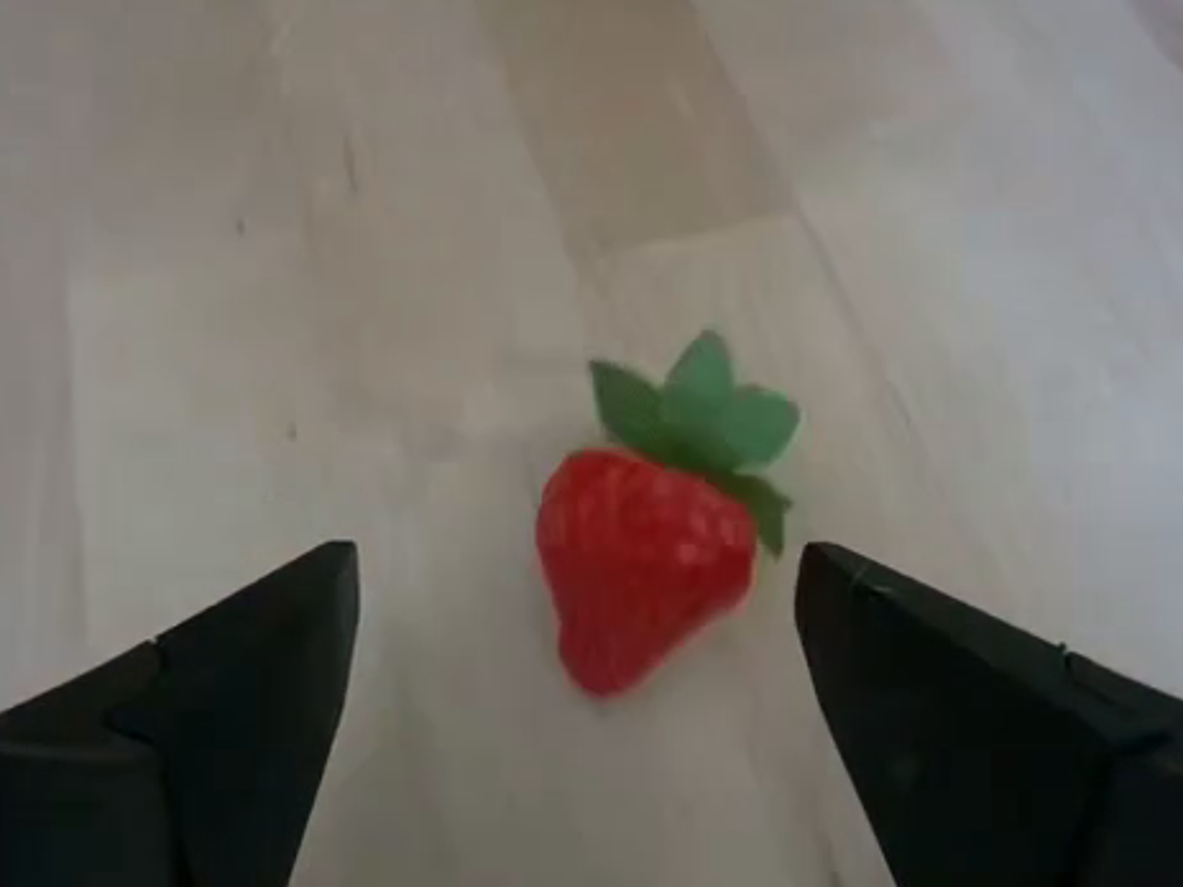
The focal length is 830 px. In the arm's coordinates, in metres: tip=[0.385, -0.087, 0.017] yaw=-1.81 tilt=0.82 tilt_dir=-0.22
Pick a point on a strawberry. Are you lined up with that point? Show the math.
Strawberry: pixel (642, 561)
Where the gripper would land if lowered straight down: (584, 587)
Error right in the picture ≈ 0.007 m
Error up in the picture ≈ 0.002 m
Picture right, in the arm's axes = (cos(yaw), sin(yaw)) = (cos(-1.81), sin(-1.81)) = (-0.237, -0.972)
Picture up, in the arm's axes = (-sin(yaw), cos(yaw)) = (0.972, -0.237)
Move = error right × picture right + error up × picture up = 0.007 × (-0.237, -0.972) + 0.002 × (0.972, -0.237) = (0.000, -0.007) m
Target = tip + move = (0.385, -0.087) + (0.000, -0.007) = (0.385, -0.094) m
Length of the move = √(0.000² + (-0.007)²) = 0.007 m
Lined up (within 0.02 m)? 0.007 < 0.02, so yes
